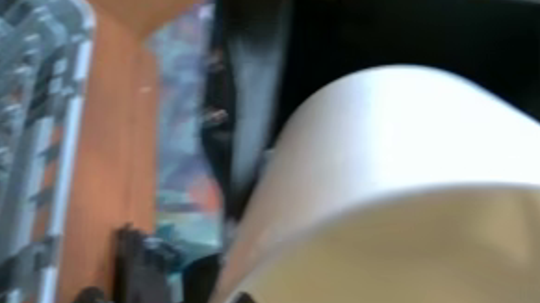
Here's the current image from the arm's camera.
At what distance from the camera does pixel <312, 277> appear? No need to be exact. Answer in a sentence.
In camera coordinates, pixel <312, 277> has a depth of 13 centimeters.
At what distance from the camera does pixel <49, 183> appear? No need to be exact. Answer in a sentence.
In camera coordinates, pixel <49, 183> has a depth of 47 centimeters.
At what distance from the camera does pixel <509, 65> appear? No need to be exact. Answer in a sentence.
In camera coordinates, pixel <509, 65> has a depth of 18 centimeters.
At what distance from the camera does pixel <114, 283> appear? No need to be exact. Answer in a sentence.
In camera coordinates, pixel <114, 283> has a depth of 59 centimeters.
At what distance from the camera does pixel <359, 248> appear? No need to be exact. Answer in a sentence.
In camera coordinates, pixel <359, 248> has a depth of 13 centimeters.
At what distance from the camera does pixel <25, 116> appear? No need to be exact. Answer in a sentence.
In camera coordinates, pixel <25, 116> has a depth of 53 centimeters.
